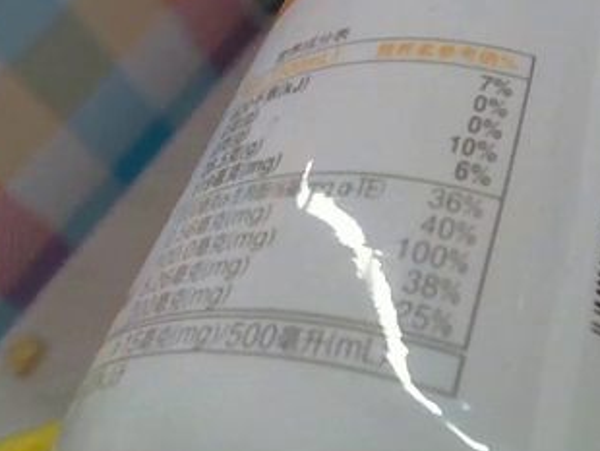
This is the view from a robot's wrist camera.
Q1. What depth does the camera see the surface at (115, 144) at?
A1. 868 mm from the camera.

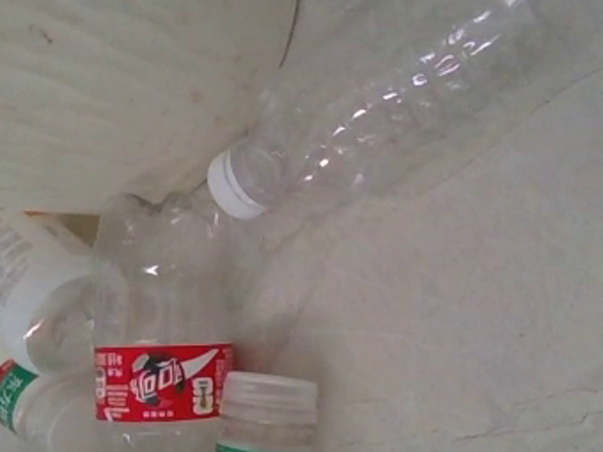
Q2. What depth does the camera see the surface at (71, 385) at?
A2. 338 mm from the camera.

